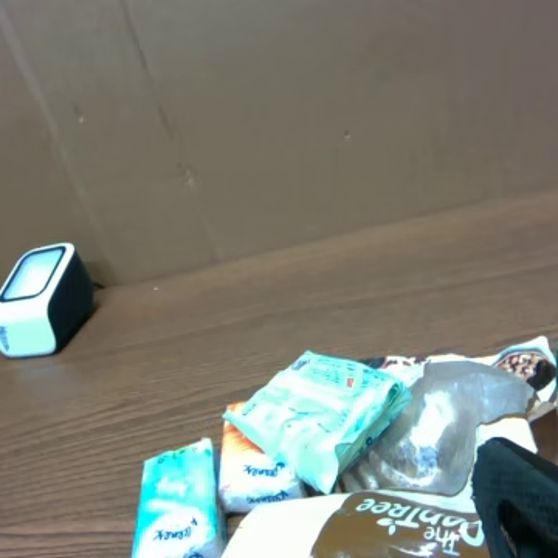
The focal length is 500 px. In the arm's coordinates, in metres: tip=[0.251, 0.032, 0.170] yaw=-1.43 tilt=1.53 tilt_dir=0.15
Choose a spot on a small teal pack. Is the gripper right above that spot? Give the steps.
Small teal pack: at (329, 403)
Spot straight below the gripper: below the picture
Error right in the picture: about 0.014 m
Error up in the picture: about 0.159 m
Picture right, in the arm's axes = (cos(yaw), sin(yaw)) = (cos(-1.43), sin(-1.43)) = (0.140, -0.990)
Picture up, in the arm's axes = (-sin(yaw), cos(yaw)) = (0.990, 0.140)
Move = error right * picture right + error up * picture up = 0.014 * (0.140, -0.990) + 0.159 * (0.990, 0.140) = (0.159, 0.008) m
Target = tip + move = (0.251, 0.032) + (0.159, 0.008) = (0.410, 0.040) m
Distance to move = sqrt(0.159^2 + 0.008^2) = 0.159 m
Lined up (within 0.02 m)? 0.159 >= 0.02, so no
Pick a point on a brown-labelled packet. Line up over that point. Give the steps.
Brown-labelled packet: at (382, 526)
Spot straight below the gripper: below the picture
Error right in the picture: about 0.025 m
Error up in the picture: about 0.063 m
Picture right, in the arm's axes = (cos(yaw), sin(yaw)) = (cos(-1.43), sin(-1.43)) = (0.140, -0.990)
Picture up, in the arm's axes = (-sin(yaw), cos(yaw)) = (0.990, 0.140)
Move = error right * picture right + error up * picture up = 0.025 * (0.140, -0.990) + 0.063 * (0.990, 0.140) = (0.066, -0.016) m
Target = tip + move = (0.251, 0.032) + (0.066, -0.016) = (0.317, 0.016) m
Distance to move = sqrt(0.066^2 + (-0.016)^2) = 0.068 m
Lined up before the move (within 0.02 m)? 0.068 >= 0.02, so no
